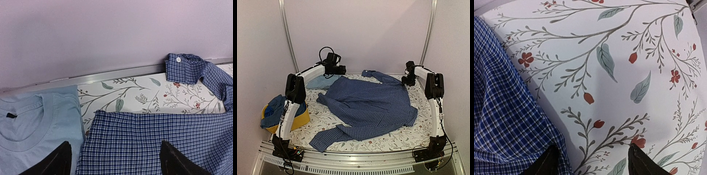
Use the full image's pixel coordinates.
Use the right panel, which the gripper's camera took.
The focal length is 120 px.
depth from camera for pixel 663,36
approx. 4.1in
What's the z-distance of the floral table cover at 619,91 from the camera?
approx. 4.0in
What's the range from the camera to pixel 609,15?
approx. 4.0in
